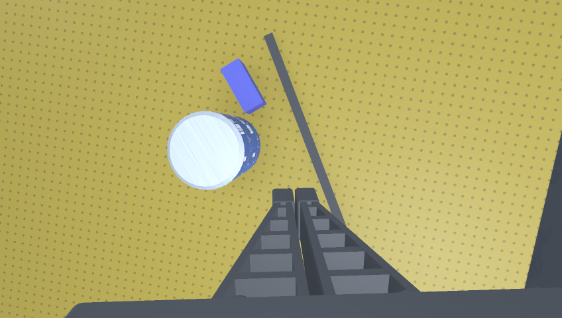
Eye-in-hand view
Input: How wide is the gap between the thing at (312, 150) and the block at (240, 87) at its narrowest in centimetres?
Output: about 3 cm
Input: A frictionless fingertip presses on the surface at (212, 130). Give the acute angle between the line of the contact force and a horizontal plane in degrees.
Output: about 90°
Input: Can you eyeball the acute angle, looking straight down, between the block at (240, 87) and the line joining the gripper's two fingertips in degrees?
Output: about 61°
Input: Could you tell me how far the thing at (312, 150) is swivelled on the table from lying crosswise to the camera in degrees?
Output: about 69°
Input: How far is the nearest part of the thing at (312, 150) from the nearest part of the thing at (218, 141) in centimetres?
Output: about 5 cm
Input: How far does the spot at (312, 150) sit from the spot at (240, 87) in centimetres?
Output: about 11 cm
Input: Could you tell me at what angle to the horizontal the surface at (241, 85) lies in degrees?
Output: about 0°
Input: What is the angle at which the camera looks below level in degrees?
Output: about 83°
